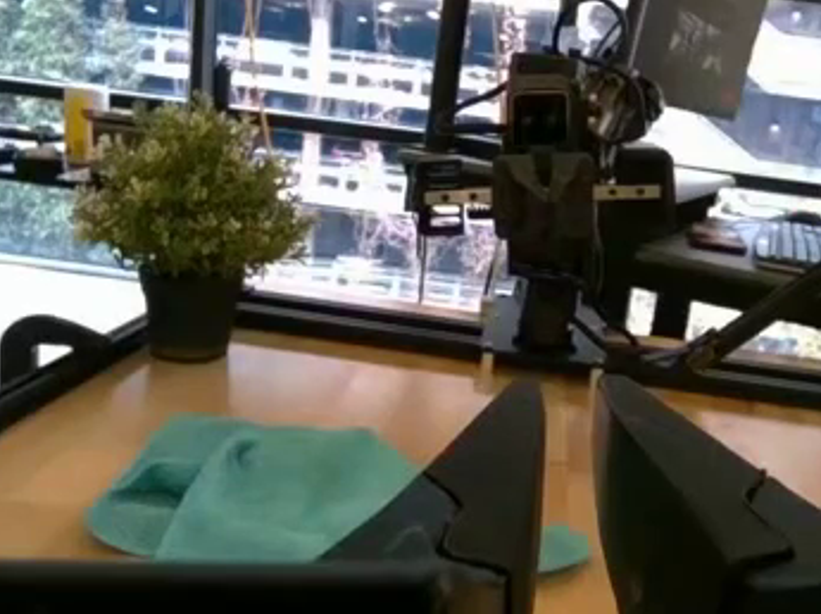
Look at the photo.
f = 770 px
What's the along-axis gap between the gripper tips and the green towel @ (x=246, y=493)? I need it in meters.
0.271 meters
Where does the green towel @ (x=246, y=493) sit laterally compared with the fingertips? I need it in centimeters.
Left by 15.5 centimeters
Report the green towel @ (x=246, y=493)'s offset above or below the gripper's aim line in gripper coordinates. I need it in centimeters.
Down by 20.9 centimeters
